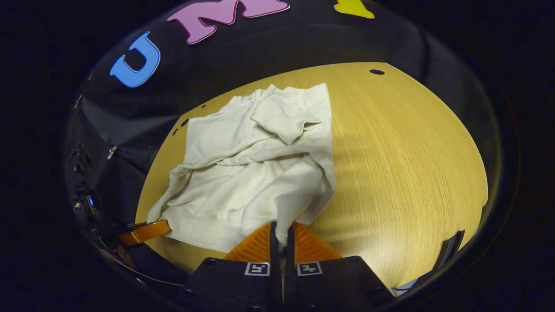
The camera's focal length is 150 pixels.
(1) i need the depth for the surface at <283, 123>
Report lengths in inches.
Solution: About 9.5in
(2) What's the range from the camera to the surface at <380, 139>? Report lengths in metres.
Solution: About 0.201m
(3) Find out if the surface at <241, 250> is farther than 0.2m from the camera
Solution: Nope
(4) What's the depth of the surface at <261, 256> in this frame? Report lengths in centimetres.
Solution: About 7.6cm
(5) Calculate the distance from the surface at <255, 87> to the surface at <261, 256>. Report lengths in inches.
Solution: About 23.2in
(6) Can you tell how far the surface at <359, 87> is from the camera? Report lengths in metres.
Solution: About 0.310m
